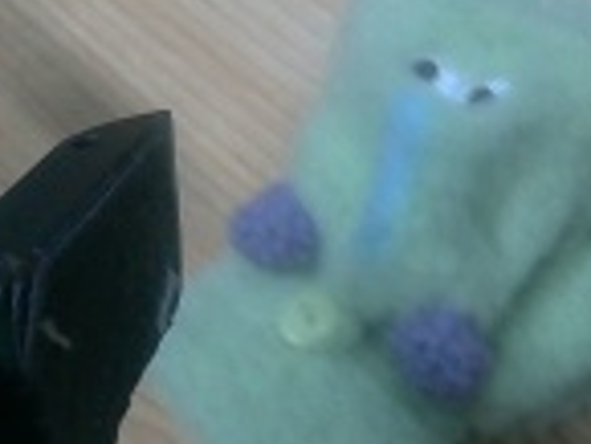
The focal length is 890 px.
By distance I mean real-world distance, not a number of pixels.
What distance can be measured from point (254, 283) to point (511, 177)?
5.1 cm

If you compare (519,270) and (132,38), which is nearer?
(519,270)

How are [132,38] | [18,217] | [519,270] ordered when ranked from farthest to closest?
1. [132,38]
2. [519,270]
3. [18,217]

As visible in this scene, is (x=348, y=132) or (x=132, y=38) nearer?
(x=348, y=132)

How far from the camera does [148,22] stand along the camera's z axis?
9.59 inches

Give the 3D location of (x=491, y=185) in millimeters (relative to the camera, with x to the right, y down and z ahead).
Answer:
(33, -6, 145)

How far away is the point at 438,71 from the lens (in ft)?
0.497

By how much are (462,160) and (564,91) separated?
0.84 inches

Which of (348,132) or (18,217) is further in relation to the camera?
(348,132)

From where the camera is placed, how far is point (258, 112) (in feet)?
0.729

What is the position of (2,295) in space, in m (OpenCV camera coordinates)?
(-0.021, 0.005, 0.068)

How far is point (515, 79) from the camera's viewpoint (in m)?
0.146

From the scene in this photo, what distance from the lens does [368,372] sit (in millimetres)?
149

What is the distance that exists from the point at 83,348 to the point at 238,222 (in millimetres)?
89

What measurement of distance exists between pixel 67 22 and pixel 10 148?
0.133 feet

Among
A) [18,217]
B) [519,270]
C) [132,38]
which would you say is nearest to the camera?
[18,217]

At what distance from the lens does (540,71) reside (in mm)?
146

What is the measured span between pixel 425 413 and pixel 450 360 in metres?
0.011

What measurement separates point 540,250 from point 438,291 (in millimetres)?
19

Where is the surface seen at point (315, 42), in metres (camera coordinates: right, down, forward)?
(0.006, -0.047, 0.227)

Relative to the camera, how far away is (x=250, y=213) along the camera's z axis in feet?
0.543

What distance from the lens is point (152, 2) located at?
247mm

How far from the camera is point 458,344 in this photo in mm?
143
